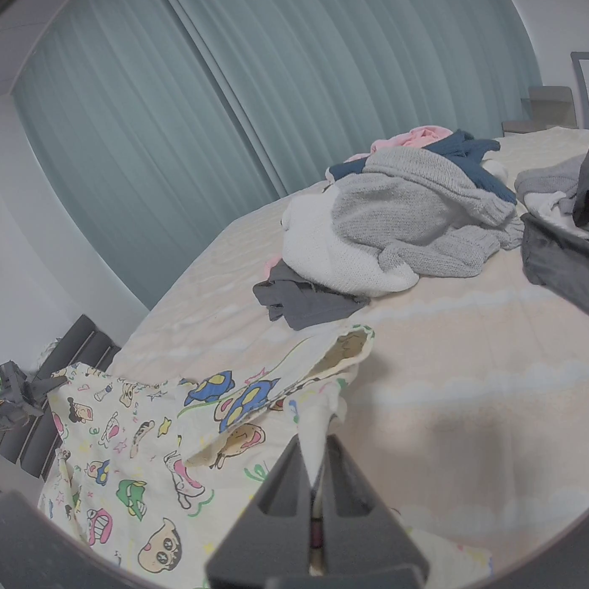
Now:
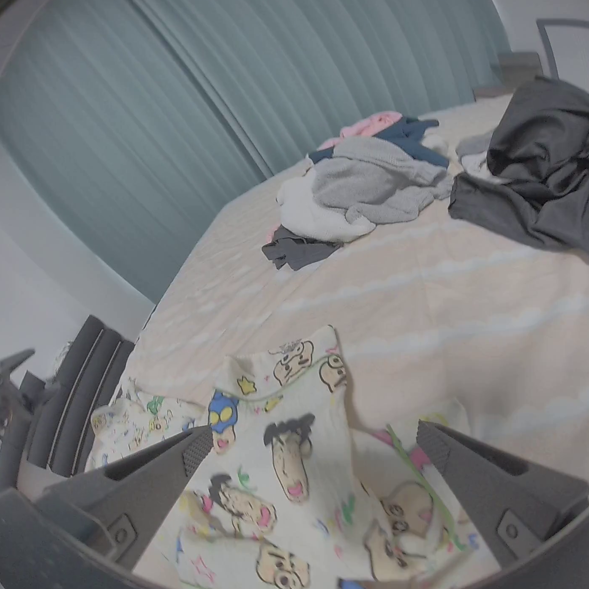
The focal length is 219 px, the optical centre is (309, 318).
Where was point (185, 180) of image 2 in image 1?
[196, 190]
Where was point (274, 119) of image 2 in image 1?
[295, 136]
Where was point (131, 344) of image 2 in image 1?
[115, 353]
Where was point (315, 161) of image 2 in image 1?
[337, 177]
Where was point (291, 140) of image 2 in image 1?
[309, 159]
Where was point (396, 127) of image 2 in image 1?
[451, 142]
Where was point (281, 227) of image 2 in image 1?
[281, 263]
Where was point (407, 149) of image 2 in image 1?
[468, 172]
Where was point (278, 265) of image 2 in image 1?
[273, 316]
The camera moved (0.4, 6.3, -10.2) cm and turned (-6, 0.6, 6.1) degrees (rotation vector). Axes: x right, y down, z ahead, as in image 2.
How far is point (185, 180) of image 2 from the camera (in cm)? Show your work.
Same point in image 1: (196, 190)
Lens distortion: too large to triangulate
Estimated depth ≈ 114.4 cm
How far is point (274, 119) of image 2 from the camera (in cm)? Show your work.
Same point in image 1: (295, 136)
Lens distortion: too large to triangulate
Estimated depth ≈ 91.7 cm
